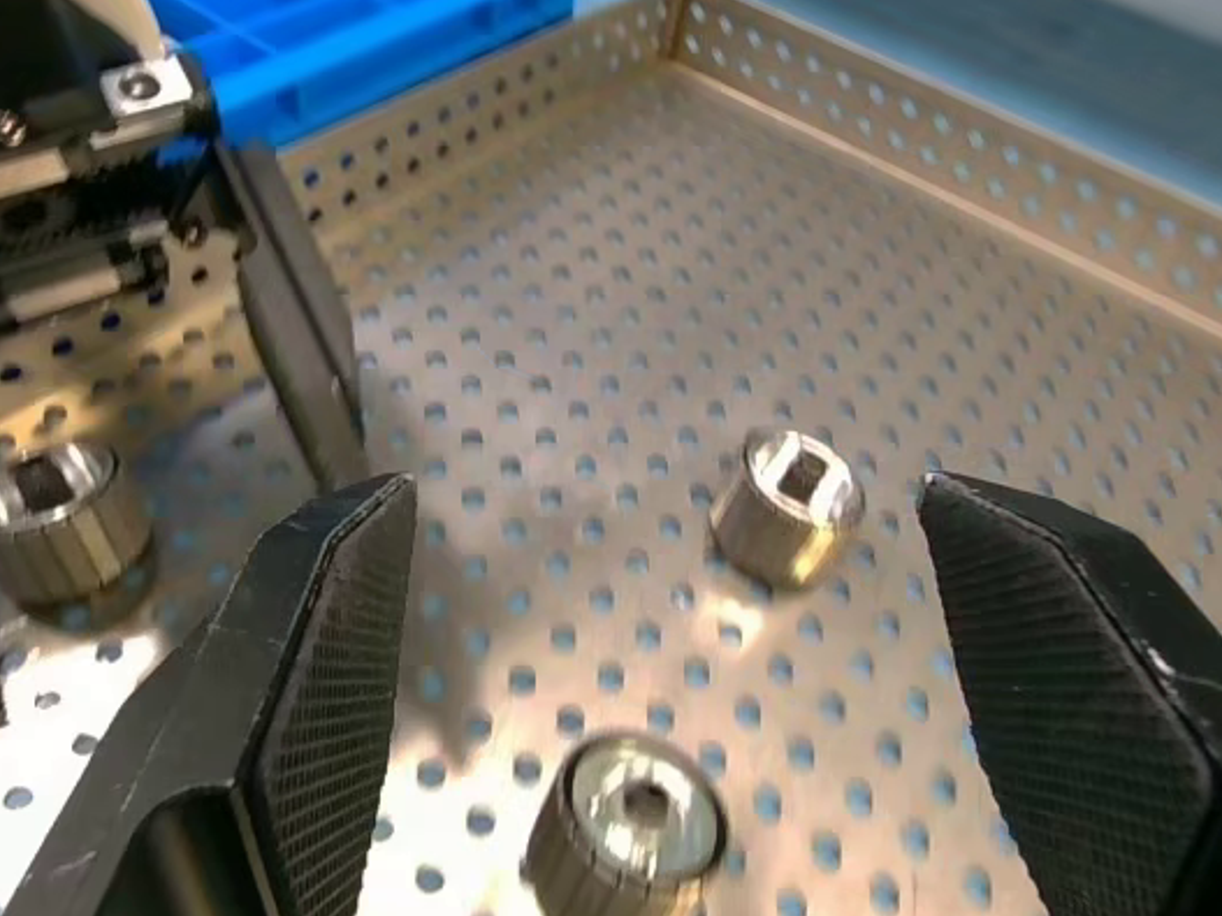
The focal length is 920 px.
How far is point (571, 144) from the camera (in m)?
0.374
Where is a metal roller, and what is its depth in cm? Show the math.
Position in the image: (627, 845)
Edge pixels: (543, 808), (702, 884)
Apparent size = sqrt((702 - 543)**2 + (884 - 808)**2) = 176 px
True size ~ 3.4 cm
Distance from the camera = focal length * true size / apparent size = 920 * 3.4 / 176 = 17.8 cm
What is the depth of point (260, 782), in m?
0.060
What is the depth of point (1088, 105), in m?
0.450
